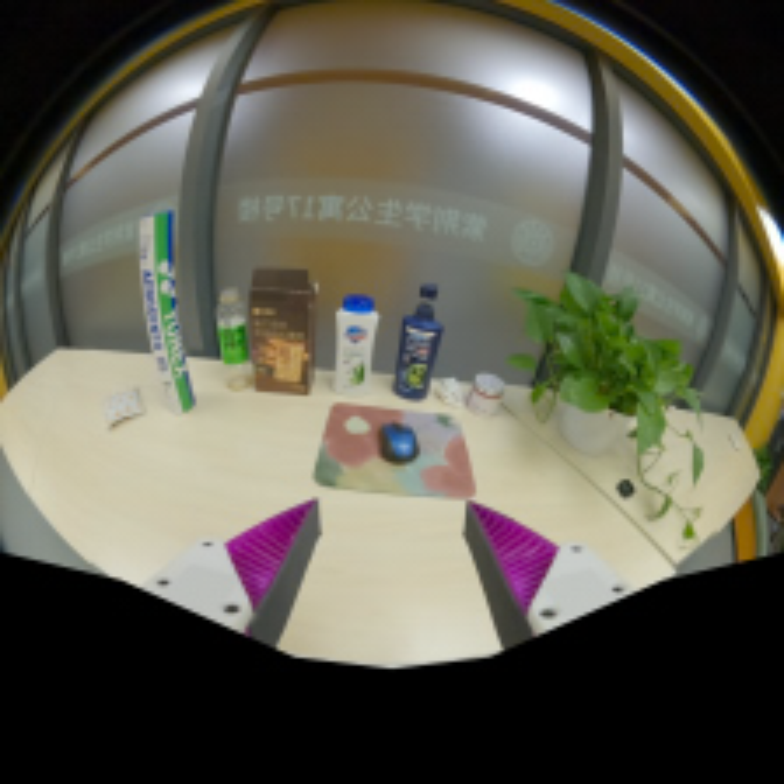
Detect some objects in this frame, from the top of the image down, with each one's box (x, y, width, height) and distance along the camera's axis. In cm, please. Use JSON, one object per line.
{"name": "brown box", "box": [248, 270, 67, 126], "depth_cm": 50.0}
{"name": "potted green plant", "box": [514, 273, 190, 266], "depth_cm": 48.5}
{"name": "dark blue pump bottle", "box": [392, 284, 52, 115], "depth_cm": 56.4}
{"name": "green plastic bottle", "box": [217, 287, 35, 105], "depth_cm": 53.3}
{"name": "white bottle with blue cap", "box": [332, 294, 46, 102], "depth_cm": 54.4}
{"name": "white small jar", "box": [466, 374, 38, 42], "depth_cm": 60.7}
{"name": "white small packet", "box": [434, 378, 32, 28], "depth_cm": 65.3}
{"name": "colorful mouse pad", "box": [315, 402, 161, 98], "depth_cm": 49.1}
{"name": "blue computer mouse", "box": [378, 424, 42, 42], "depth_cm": 48.9}
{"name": "small black object", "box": [616, 480, 18, 17], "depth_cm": 46.1}

